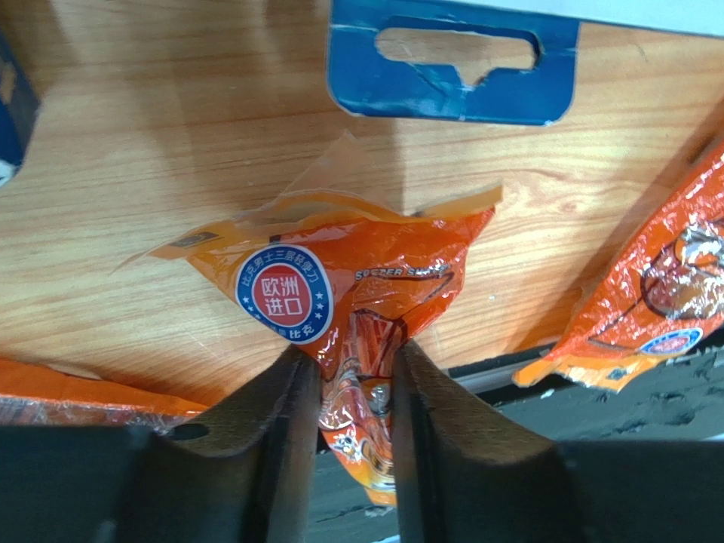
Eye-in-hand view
Distance of the point at (x=471, y=406) relative to the point at (x=124, y=76)?
A. 203 millimetres
B. 93 millimetres
Answer: B.
Need depth of the point at (x=124, y=76) from the camera.
A. 192 millimetres
B. 50 millimetres
C. 98 millimetres
D. 377 millimetres
Answer: C.
the depth at the point at (x=404, y=158)?
A. 130 millimetres
B. 201 millimetres
C. 54 millimetres
D. 83 millimetres
Answer: A.
How far away from the viewer does the point at (x=513, y=295) sit?
A. 182 millimetres
B. 306 millimetres
C. 516 millimetres
D. 108 millimetres
Answer: A.
Tell me how far into the scene the point at (x=553, y=397) sits, measured from the camera.
A. 480 millimetres
B. 941 millimetres
C. 244 millimetres
D. 1847 millimetres
Answer: C.
please estimate depth for the point at (x=164, y=266)
A. 131 millimetres
B. 274 millimetres
Answer: A.
between the point at (x=562, y=345) and the point at (x=471, y=406) which is further from camera
A. the point at (x=562, y=345)
B. the point at (x=471, y=406)
Answer: A.
